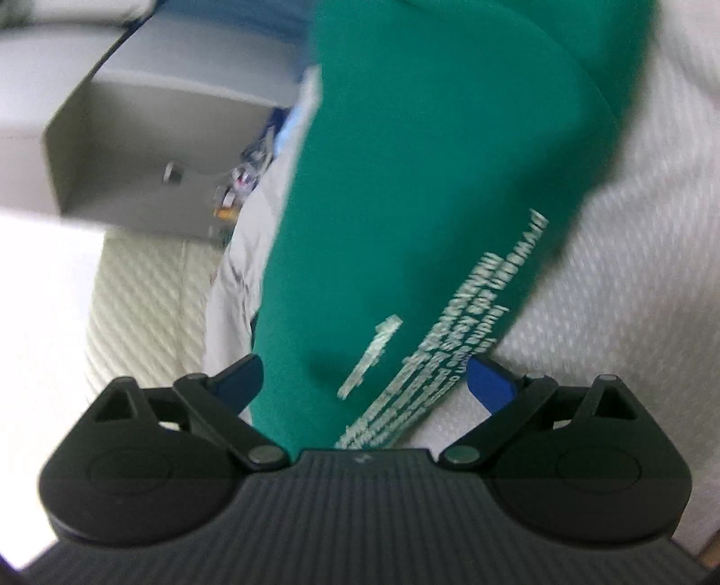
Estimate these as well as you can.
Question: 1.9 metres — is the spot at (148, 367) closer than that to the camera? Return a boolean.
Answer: true

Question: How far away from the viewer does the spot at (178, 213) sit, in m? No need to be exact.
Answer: approx. 1.3 metres

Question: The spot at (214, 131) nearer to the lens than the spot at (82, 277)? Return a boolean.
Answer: false

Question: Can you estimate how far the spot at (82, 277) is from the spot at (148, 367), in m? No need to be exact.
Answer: approx. 0.5 metres

